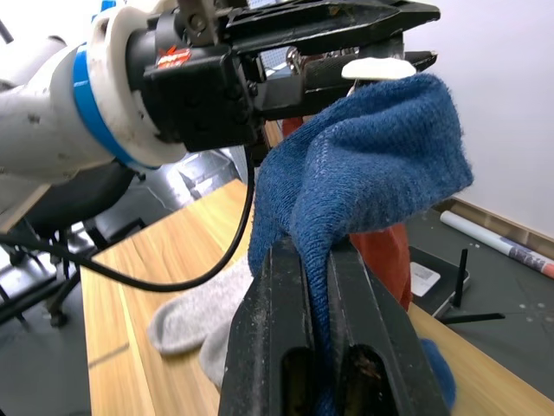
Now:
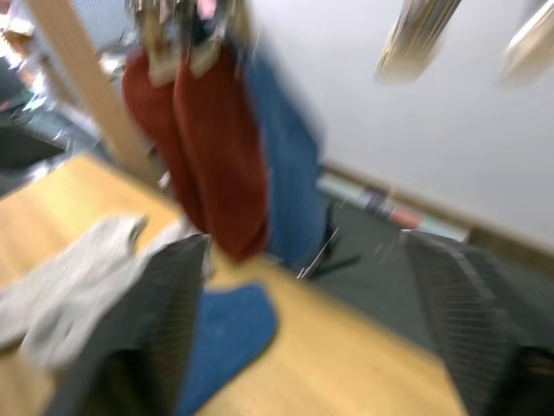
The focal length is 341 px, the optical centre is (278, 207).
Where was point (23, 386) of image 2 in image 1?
[197, 392]
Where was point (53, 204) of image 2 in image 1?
[213, 222]
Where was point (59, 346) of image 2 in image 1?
hidden
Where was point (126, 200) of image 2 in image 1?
hidden
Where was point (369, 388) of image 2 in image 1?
out of view
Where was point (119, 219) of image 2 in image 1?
hidden
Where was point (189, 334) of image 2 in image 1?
on the gripper
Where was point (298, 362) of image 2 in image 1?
out of view
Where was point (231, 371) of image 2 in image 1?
out of view
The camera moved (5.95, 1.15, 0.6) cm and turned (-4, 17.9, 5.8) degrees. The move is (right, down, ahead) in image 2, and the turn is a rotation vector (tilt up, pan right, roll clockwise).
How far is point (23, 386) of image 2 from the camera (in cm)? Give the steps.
Same point in image 1: (197, 392)
Lens distortion: small
Corrected for the turn = (197, 392) rotated by (4, -17.9, -5.8) degrees = (98, 396)
Shift in x = 98 - 23 = 75 px
Pixels from centre = 98 - 278 = -180 px
Depth = (focal length × move right - pixels from centre × move ahead) / shift = (341 × 5.95 - (-180) × 0.6) / 75 = (2028.95 - (-108)) / 75 = 2136.95 / 75 = 28.5 cm
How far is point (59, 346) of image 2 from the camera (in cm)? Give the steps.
Same point in image 1: hidden, so can't triangulate
Depth by eye ≈ 28.6 cm
